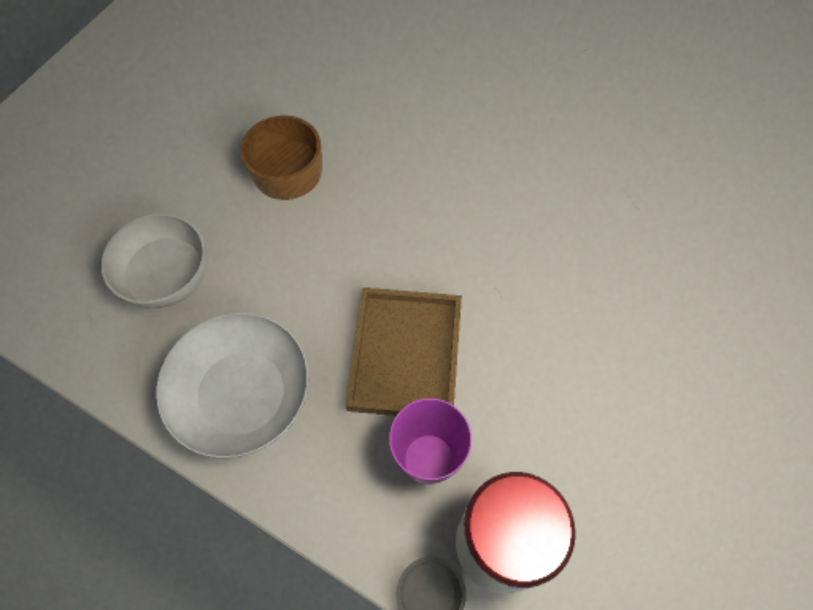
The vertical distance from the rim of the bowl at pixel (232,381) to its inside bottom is 2.9cm.
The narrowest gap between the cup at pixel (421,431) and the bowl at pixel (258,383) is 8.4cm.
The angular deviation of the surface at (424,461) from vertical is 90°.
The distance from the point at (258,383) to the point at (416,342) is 14.7cm.
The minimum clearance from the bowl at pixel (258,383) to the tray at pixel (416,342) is 3.5cm.
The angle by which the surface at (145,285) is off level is 0°.
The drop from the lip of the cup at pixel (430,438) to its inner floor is 7.1cm.
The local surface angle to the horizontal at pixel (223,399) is 0°.
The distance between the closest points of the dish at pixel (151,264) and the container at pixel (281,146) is 7.6cm.
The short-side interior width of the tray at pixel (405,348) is 8.3cm.
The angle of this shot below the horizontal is 65°.
